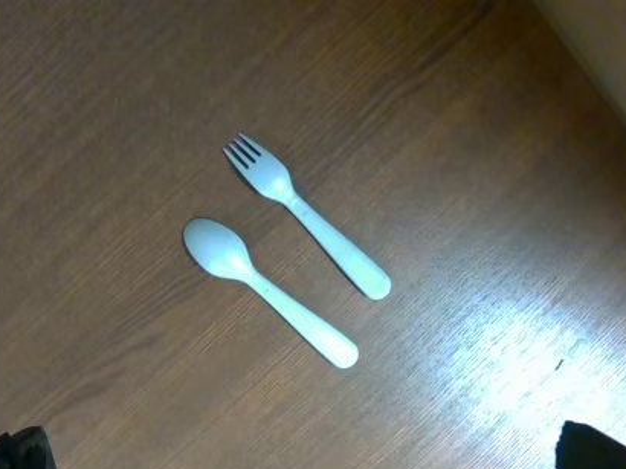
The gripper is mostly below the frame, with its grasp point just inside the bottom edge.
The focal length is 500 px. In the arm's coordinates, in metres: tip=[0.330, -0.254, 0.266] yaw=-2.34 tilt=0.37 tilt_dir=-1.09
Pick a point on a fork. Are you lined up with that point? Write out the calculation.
Fork: at (304, 214)
Where the gripper would land: (247, 292)
Gap right in the picture ≈ 0.041 m
Gap up in the picture ≈ 0.058 m
Picture right, in the arm's axes = (cos(yaw), sin(yaw)) = (cos(-2.34), sin(-2.34)) = (-0.696, -0.718)
Picture up, in the arm's axes = (-sin(yaw), cos(yaw)) = (0.718, -0.696)
Move = gap right * picture right + gap up * picture up = 0.041 * (-0.696, -0.718) + 0.058 * (0.718, -0.696) = (0.013, -0.070) m
Goal = tip + move = (0.330, -0.254) + (0.013, -0.070) = (0.343, -0.324) m
Length of the move = sqrt(0.013^2 + (-0.070)^2) = 0.071 m
Lined up (within 0.02 m)? 0.071 >= 0.02, so no
